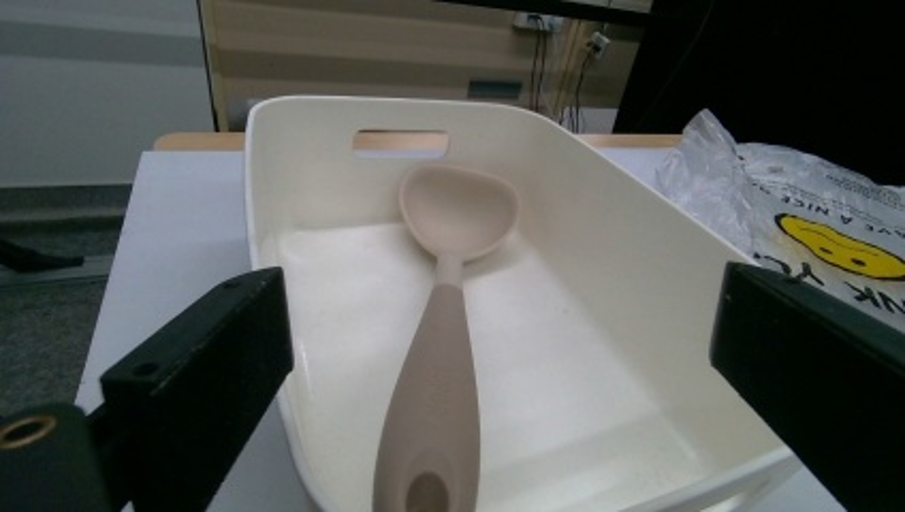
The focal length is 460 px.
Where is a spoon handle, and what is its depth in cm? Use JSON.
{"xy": [427, 453], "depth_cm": 10.0}
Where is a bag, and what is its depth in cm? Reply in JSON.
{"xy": [805, 216], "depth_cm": 47.2}
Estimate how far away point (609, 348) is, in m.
0.276
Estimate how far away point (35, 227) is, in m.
1.203
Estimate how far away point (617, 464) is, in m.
0.215
